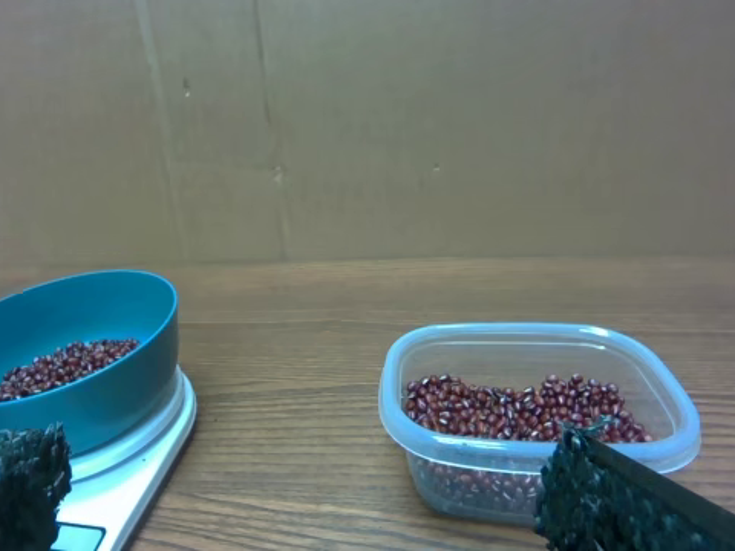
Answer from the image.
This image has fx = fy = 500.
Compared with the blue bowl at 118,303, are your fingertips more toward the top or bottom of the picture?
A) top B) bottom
B)
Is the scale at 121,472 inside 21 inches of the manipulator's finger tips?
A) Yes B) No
A)
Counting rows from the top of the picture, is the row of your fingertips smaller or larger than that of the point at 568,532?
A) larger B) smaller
B)
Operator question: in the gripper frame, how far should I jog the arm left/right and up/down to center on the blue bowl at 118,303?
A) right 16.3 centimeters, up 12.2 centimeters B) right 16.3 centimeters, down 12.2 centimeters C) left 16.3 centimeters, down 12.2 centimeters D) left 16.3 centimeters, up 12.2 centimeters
C)
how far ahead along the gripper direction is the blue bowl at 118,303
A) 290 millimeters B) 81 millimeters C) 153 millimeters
A)
